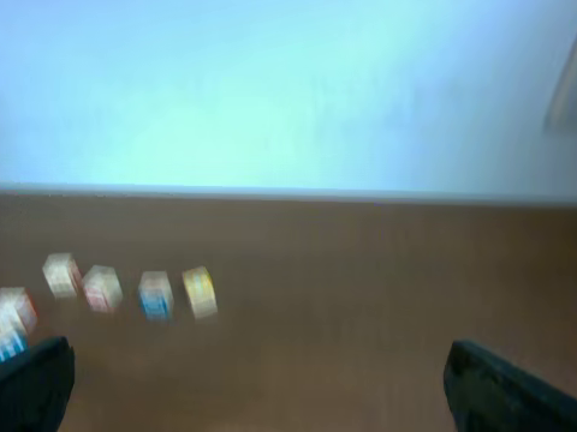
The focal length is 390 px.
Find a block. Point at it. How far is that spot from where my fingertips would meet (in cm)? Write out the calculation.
Where the fingertips would meet: pixel (256, 357), depth ≈ 9.5 cm
Block: pixel (61, 270), depth ≈ 50.1 cm
Ahead = object depth − fingertip depth = 50.1 − 9.5 = 40.6 cm
Right of the fingertips ≈ -25.2 cm
Down from the fingertips ≈ 3.8 cm
Total distance = √(ahead² + right² + down²) = √(40.6² + (-25.2)² + 3.8²) = 47.9 cm
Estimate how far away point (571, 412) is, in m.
0.06
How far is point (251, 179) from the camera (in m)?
0.69
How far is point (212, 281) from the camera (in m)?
0.52
